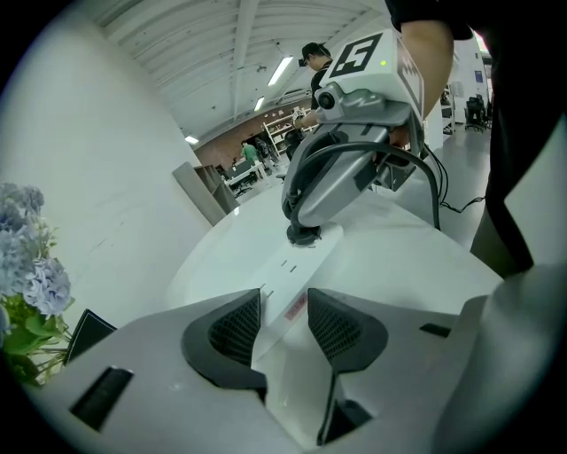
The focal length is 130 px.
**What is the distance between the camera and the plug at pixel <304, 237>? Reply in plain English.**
The plug at pixel <304, 237> appears at a camera distance of 0.126 meters.

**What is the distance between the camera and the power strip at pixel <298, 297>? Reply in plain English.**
The power strip at pixel <298, 297> appears at a camera distance of 0.112 meters.

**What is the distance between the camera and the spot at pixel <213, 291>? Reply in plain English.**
The spot at pixel <213, 291> appears at a camera distance of 0.172 meters.

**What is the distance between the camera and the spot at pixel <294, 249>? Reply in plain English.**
The spot at pixel <294, 249> appears at a camera distance of 0.135 meters.

